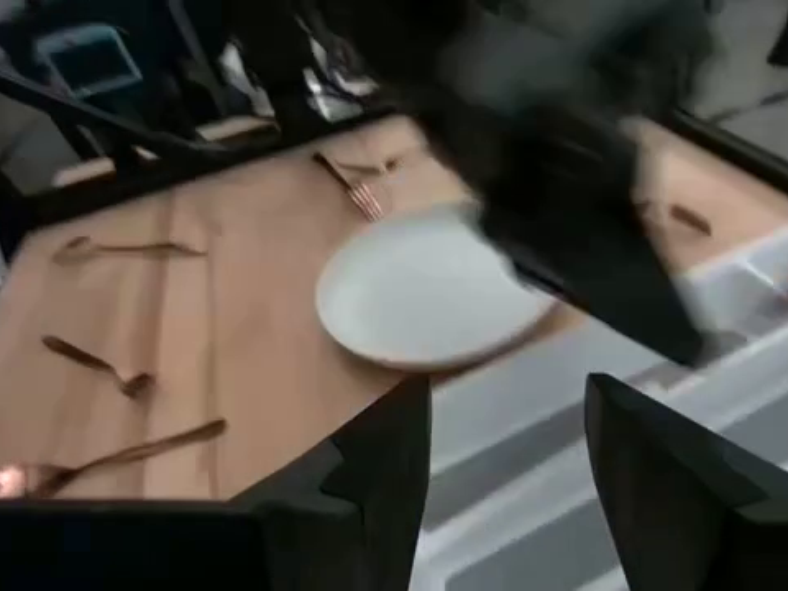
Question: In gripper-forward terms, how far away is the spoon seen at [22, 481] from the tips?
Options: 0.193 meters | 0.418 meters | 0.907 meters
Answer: 0.193 meters

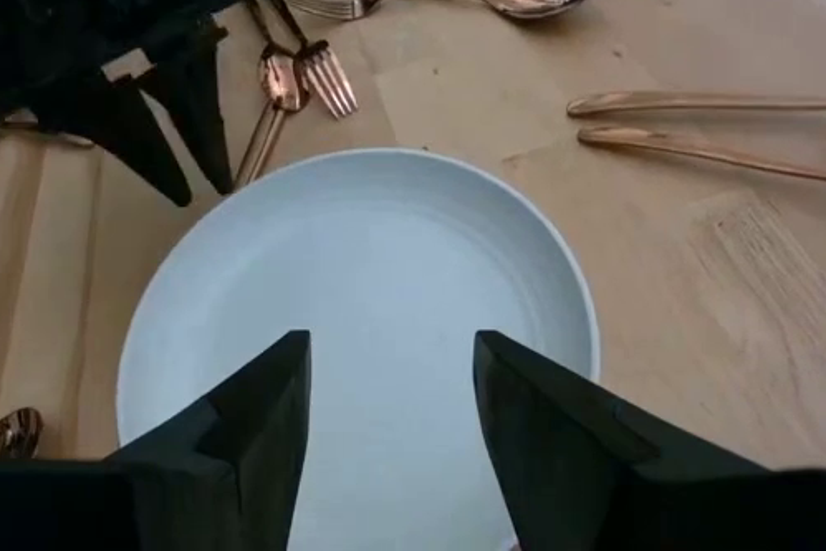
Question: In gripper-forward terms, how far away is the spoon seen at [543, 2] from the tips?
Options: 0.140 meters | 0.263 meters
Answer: 0.263 meters

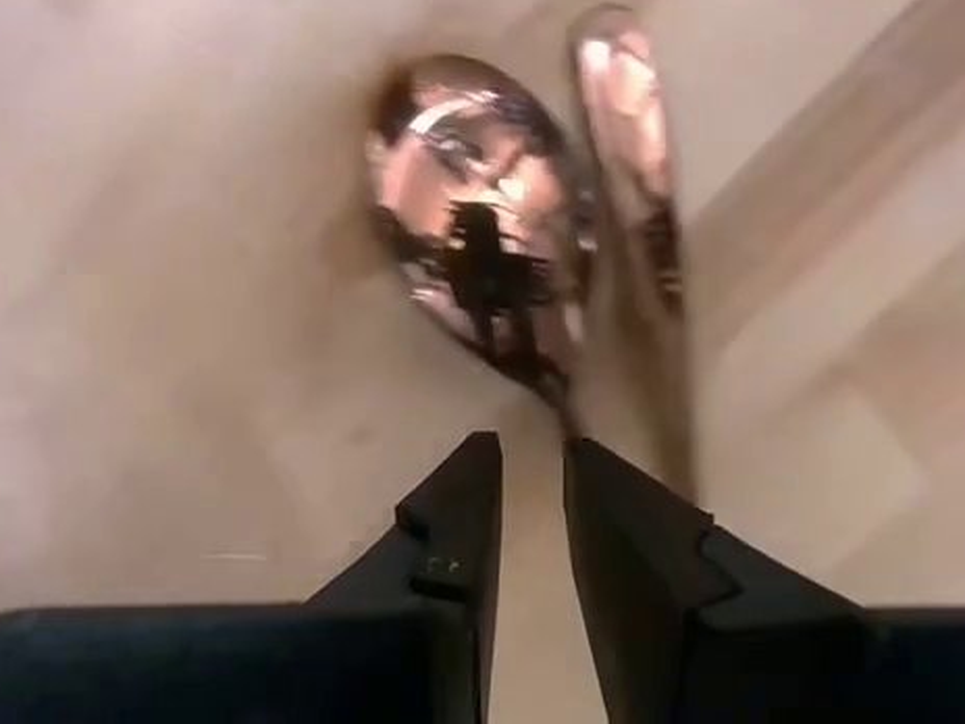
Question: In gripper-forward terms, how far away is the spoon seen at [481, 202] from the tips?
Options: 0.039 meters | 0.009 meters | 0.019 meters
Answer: 0.019 meters

